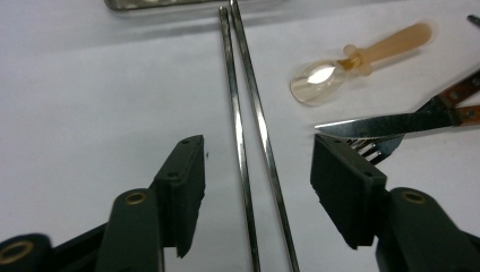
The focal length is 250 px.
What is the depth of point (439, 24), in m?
0.218
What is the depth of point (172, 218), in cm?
6.9
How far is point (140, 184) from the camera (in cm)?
13.9
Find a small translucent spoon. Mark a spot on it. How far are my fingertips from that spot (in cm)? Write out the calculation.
Where the fingertips would meet: pixel (260, 152), depth ≈ 11.4 cm
Small translucent spoon: pixel (318, 79), depth ≈ 18.0 cm
Ahead = object depth − fingertip depth = 18.0 − 11.4 = 6.6 cm
Right of the fingertips ≈ 4.8 cm
Down from the fingertips ≈ -4.9 cm
Distance = √(ahead² + right² + down²) = √(6.6² + 4.8² + (-4.9)²) = 9.5 cm
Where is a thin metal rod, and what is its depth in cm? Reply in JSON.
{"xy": [237, 31], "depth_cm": 18.6}
